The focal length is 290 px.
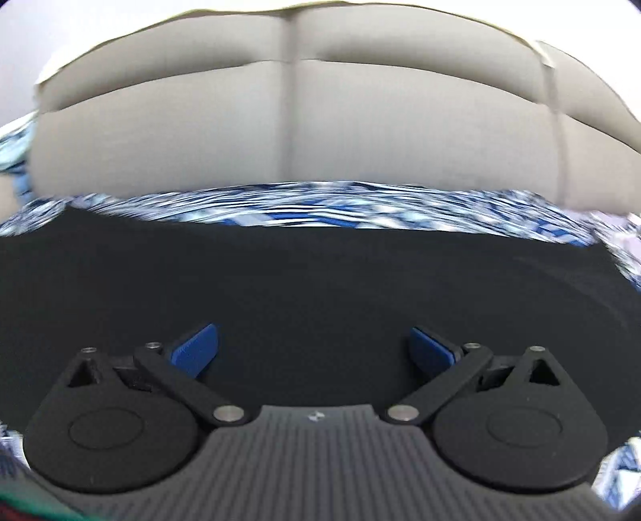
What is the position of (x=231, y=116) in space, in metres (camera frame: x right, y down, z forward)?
(-0.143, -0.236, 0.454)

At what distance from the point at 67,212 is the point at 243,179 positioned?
293mm

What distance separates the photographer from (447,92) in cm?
45.2

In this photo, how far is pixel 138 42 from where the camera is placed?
1.345ft

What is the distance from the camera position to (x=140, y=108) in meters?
0.427

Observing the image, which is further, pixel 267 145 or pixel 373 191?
pixel 267 145

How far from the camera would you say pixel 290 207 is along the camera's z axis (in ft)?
1.059

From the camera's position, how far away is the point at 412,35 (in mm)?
437

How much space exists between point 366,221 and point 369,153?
24.4 cm

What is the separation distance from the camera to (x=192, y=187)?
1.559ft

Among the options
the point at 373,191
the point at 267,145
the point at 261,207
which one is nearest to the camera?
the point at 261,207

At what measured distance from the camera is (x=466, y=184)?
18.85 inches

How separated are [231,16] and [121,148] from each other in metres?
0.329

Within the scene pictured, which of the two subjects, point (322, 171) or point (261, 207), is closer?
point (261, 207)

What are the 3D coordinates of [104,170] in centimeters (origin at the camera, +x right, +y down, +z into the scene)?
(-39.7, -16.1, 44.2)

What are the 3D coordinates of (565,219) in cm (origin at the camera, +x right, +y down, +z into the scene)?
(42.1, -6.4, 37.7)

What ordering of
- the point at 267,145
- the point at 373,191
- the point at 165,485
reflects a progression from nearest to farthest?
1. the point at 165,485
2. the point at 373,191
3. the point at 267,145

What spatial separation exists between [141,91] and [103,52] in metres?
0.184

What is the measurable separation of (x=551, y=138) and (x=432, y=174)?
363mm

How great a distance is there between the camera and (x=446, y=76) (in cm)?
46.0

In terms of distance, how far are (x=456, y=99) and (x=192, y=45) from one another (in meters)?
0.506

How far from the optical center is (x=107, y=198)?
46.0 centimetres
